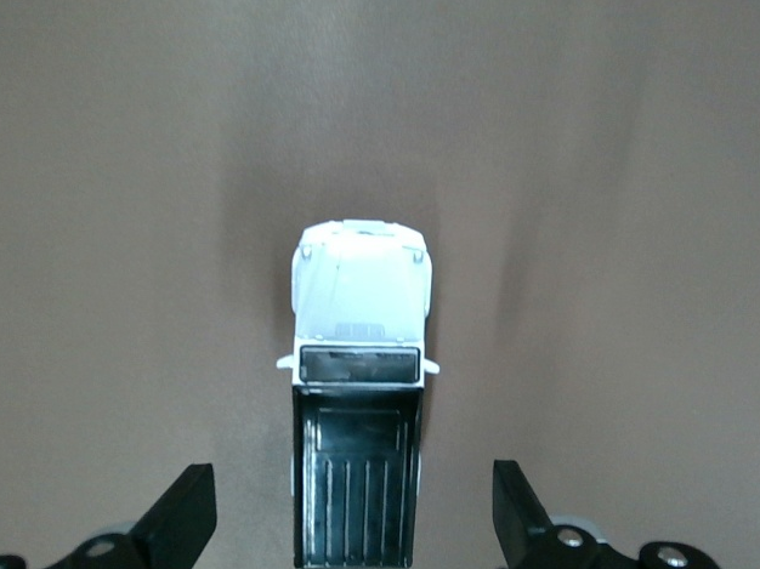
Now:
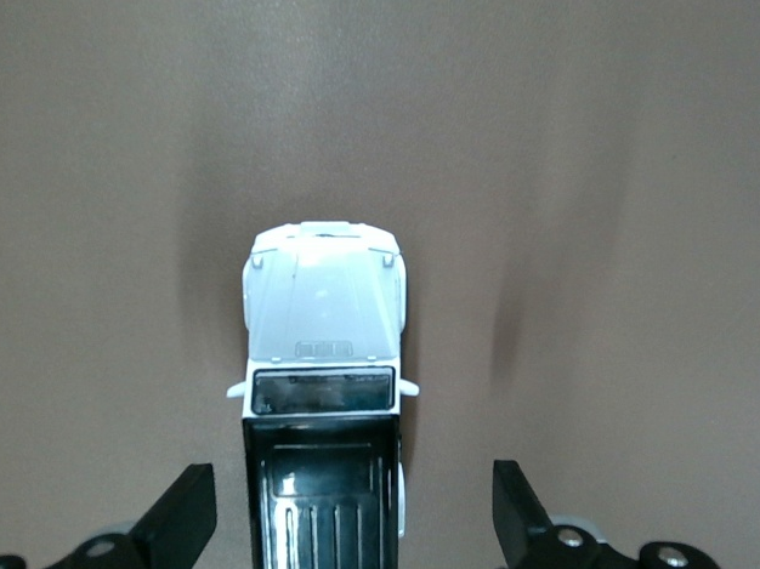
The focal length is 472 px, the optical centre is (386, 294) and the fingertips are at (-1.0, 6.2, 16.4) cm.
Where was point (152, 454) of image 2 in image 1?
[199, 417]
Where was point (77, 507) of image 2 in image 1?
[132, 462]
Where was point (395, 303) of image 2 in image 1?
[422, 294]
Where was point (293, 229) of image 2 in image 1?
[336, 226]
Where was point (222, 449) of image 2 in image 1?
[260, 415]
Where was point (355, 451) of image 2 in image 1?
[385, 416]
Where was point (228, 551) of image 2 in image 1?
[260, 505]
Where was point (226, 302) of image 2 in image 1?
[269, 283]
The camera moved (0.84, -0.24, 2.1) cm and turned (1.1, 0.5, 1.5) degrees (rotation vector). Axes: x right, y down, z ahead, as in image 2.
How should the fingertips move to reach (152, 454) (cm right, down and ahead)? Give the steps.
In image 1: (199, 417)
Lens distortion: small
With the camera's turn undone = (199, 417) rotated by (-1.1, -0.5, -1.5) degrees = (197, 432)
Parallax in x = 197 − 152 = 45 px
Pixels from centre = 197 − 386 = -189 px
Depth = (focal length × move right − pixels from centre × move ahead) ÷ parallax = (472 × 0.84 − (-189) × 2.1) ÷ 45 = (396.48 − (-396.9)) ÷ 45 = 793.38 ÷ 45 = 17.6 cm
Right of the camera = (x − centre x) × depth ÷ focal length = (152 − 386) × 17.6 ÷ 472 = -8.7 cm
Down from the camera = (y − centre y) × depth ÷ focal length = (454 − 294) × 17.6 ÷ 472 = 6.0 cm
From the fingertips = (right, down, depth) − fingertips = (-8.7, 6.0, 17.6) − (-1.0, 6.2, 16.4) = (-7.7, -0.2, 1.2) cm
Would the fingertips close on that exact spot? no
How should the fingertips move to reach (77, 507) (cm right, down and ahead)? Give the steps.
In image 1: (132, 462)
Lens distortion: small
With the camera's turn undone = (132, 462) rotated by (-1.1, -0.5, -1.5) degrees = (129, 480)
Parallax in x = 129 − 77 = 52 px
Pixels from centre = 129 − 386 = -257 px
Depth = (focal length × move right − pixels from centre × move ahead) ÷ parallax = (472 × 0.84 − (-257) × 2.1) ÷ 52 = (396.48 − (-539.7)) ÷ 52 = 936.18 ÷ 52 = 18.0 cm
Right of the camera ≈ -11.9 cm
Down from the camera ≈ 8.3 cm
From the fingertips = (right, down, depth) − fingertips = (-11.9, 8.3, 18.0) − (-1.0, 6.2, 16.4) = (-10.9, 2.1, 1.6) cm
Would the fingertips close on that exact spot? no
